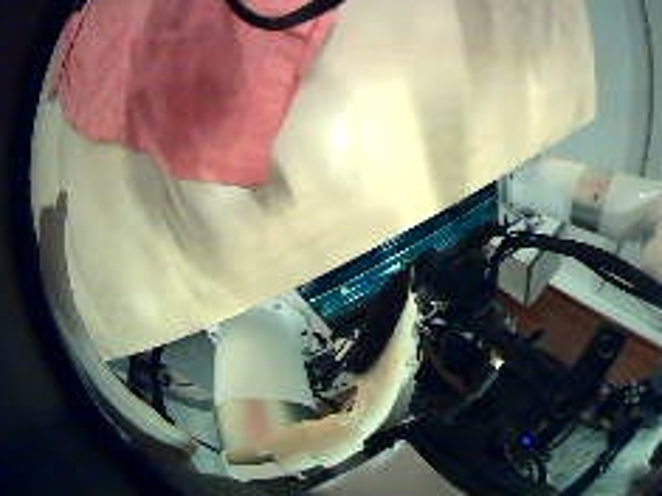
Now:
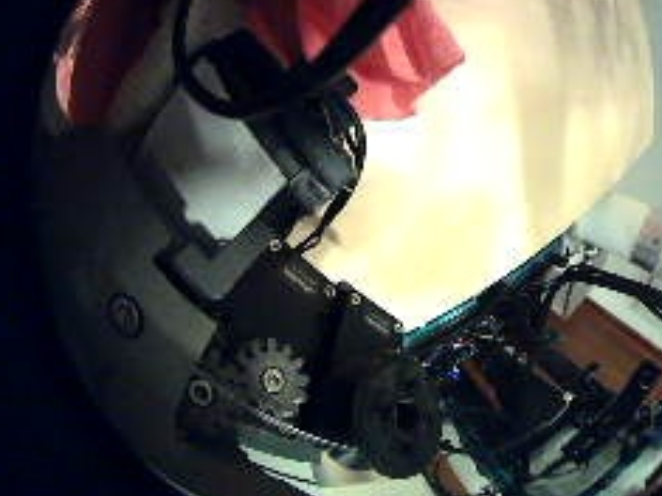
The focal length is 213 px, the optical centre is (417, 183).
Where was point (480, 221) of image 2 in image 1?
[368, 154]
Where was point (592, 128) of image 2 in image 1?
[505, 82]
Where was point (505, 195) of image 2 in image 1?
[395, 130]
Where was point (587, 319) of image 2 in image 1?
[552, 306]
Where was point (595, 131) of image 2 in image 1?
[509, 86]
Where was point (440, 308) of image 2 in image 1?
[342, 255]
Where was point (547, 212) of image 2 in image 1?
[456, 162]
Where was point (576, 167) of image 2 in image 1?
[486, 117]
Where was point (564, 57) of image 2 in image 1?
[460, 11]
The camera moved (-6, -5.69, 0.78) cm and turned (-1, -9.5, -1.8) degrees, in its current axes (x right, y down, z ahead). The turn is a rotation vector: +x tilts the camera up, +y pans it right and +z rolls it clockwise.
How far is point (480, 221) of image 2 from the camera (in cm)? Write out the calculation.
Match in image 1: (368, 154)
Lens distortion: small
Corrected for the turn = (368, 154) rotated by (1, 9.5, 1.8) degrees = (405, 150)
Shift in x = 405 − 480 = -75 px
Pixels from centre = 405 − 417 = -12 px
Depth = (focal length × move right − pixels from centre × move ahead) / shift = (213 × (-6) − (-12) × 0.78) / (-75) = (-1278 − (-9.36)) / (-75) = -1268.64 / (-75) = 16.9 cm
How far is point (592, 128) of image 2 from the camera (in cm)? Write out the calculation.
Match in image 1: (505, 82)
Lens distortion: too large to triangulate
Depth ≈ 20.1 cm
